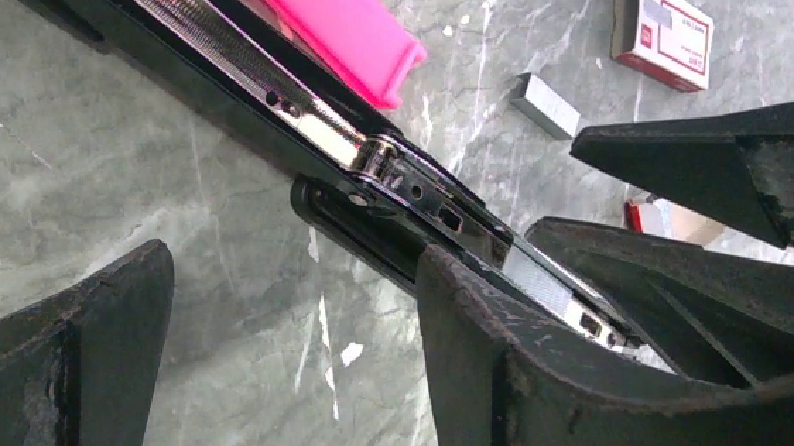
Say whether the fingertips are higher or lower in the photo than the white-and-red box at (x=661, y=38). Lower
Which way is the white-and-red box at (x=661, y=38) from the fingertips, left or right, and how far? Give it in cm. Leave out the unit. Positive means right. +16.6
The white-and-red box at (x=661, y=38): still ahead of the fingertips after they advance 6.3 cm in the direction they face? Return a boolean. True
